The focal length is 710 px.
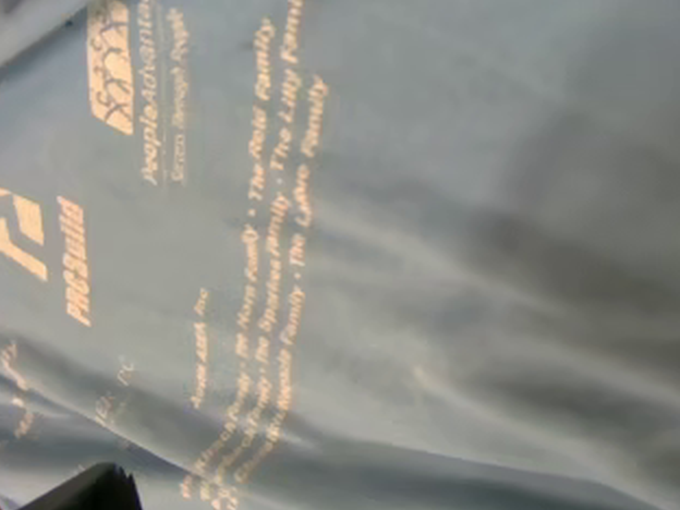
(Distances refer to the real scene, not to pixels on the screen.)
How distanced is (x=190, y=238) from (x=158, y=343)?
0.054 m

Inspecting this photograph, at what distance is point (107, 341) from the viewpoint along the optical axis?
0.281 metres

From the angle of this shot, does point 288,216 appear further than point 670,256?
Yes

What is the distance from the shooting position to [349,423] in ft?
0.737

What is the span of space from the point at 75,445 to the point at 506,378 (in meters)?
0.227

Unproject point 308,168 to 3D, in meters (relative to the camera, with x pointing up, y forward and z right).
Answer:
(0.023, 0.189, -0.008)

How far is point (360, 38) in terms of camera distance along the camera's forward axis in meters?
0.163

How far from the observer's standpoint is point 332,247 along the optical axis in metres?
0.196

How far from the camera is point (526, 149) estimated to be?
15.1cm

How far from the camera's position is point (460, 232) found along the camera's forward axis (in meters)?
0.170

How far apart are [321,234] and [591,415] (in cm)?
8.5

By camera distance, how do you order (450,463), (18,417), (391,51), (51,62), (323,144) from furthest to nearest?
(18,417), (51,62), (450,463), (323,144), (391,51)

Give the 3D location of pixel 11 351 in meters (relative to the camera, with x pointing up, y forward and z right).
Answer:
(-0.042, 0.327, -0.142)

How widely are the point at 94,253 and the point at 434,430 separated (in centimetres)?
13.7

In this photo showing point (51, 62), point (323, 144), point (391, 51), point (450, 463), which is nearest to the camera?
point (391, 51)

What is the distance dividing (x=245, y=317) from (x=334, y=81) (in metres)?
0.090

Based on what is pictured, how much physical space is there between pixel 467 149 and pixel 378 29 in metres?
0.034

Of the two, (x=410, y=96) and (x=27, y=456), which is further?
(x=27, y=456)

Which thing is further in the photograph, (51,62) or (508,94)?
(51,62)

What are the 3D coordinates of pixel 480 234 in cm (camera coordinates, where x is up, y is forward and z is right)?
(0.5, 16.7, 3.4)

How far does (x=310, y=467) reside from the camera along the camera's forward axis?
245mm

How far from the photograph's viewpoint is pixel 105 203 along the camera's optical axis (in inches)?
9.63

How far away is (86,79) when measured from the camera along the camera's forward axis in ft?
0.731
